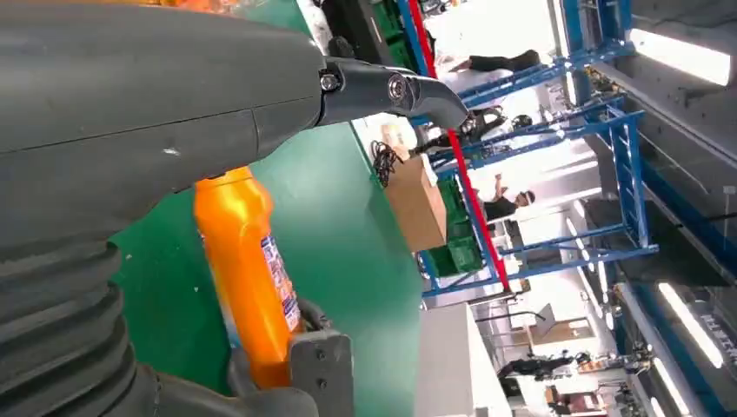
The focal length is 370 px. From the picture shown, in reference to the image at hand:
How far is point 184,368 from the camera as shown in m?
0.329

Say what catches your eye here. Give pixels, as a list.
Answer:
- bottle (253, 278)

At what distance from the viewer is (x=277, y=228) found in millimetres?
508

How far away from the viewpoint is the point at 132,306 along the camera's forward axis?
0.300 meters
